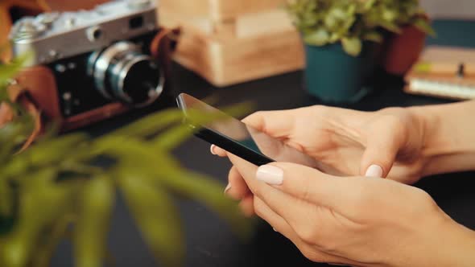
1. Does the camera lens seen at (126, 75) measure less than 3 cm from side to side?
no
2. Say the depth of the camera lens ring seen at (107, 63). Report lengths in cm. Leave out the unit.
67.9
3. Measure the camera lens ring seen at (107, 63) for me, longest side. Report lengths in cm. Leave out the unit.
4.9
4. How far away does the smartphone seen at (241, 137) sit from the point where this was shot, in cm? Leave out the unit.
51.3
